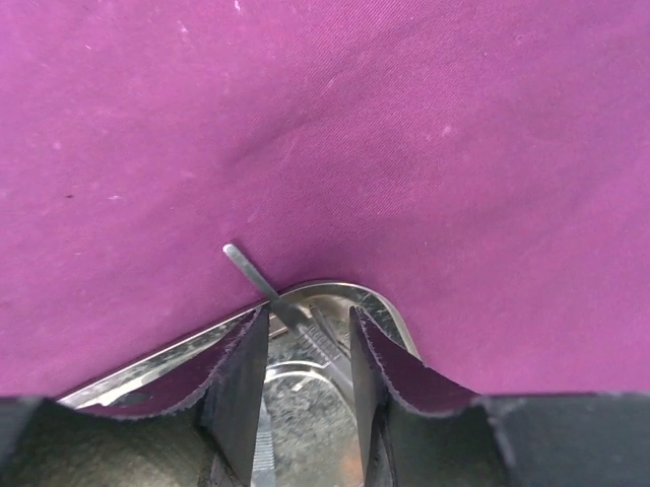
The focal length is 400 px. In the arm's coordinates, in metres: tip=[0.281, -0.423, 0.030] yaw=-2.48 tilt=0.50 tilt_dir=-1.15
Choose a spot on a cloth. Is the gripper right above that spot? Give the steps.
Cloth: pixel (441, 154)
Spot straight below the gripper: (308, 302)
Error right in the picture ≈ 0.049 m
Error up in the picture ≈ 0.057 m
Picture right, in the arm's axes = (cos(yaw), sin(yaw)) = (cos(-2.48), sin(-2.48)) = (-0.789, -0.614)
Picture up, in the arm's axes = (-sin(yaw), cos(yaw)) = (0.614, -0.789)
Move = error right · picture right + error up · picture up = 0.049 · (-0.789, -0.614) + 0.057 · (0.614, -0.789) = (-0.004, -0.075) m
Goal = tip + move = (0.281, -0.423) + (-0.004, -0.075) = (0.277, -0.498) m
Distance to move = √((-0.004)² + (-0.075)²) = 0.075 m
Lined up (within 0.02 m)? 0.075 ≥ 0.02, so no
